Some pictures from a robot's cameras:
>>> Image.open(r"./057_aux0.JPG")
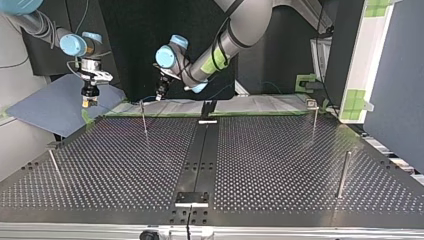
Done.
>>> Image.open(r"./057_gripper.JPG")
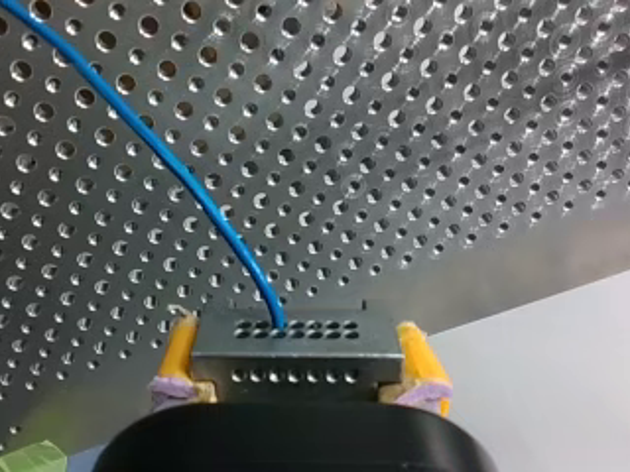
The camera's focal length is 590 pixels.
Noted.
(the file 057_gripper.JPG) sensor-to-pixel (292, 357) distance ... 11.3 cm
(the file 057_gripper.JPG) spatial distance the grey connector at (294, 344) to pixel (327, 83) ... 20.5 cm
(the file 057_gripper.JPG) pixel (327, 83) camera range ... 29.5 cm
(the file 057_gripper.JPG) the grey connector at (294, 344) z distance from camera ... 11.5 cm
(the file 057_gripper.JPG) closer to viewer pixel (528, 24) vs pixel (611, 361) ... pixel (528, 24)
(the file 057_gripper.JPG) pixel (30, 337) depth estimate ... 33.6 cm
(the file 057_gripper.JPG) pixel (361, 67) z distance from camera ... 29.5 cm
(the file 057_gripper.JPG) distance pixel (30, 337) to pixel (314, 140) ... 19.8 cm
